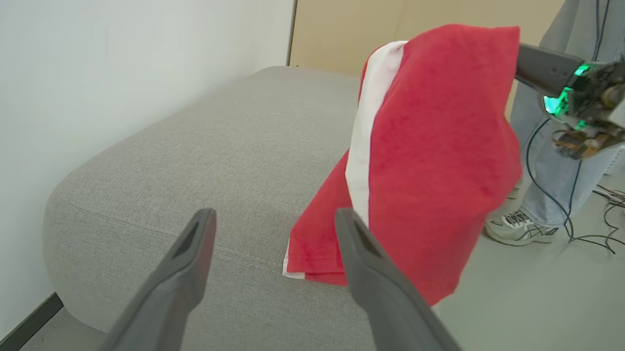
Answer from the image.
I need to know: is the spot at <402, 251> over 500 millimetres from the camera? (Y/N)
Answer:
N
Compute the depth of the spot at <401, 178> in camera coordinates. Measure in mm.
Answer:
222 millimetres
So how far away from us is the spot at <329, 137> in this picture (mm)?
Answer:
564 millimetres
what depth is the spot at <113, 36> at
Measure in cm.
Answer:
52.5 centimetres
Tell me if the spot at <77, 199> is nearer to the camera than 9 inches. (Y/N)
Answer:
N
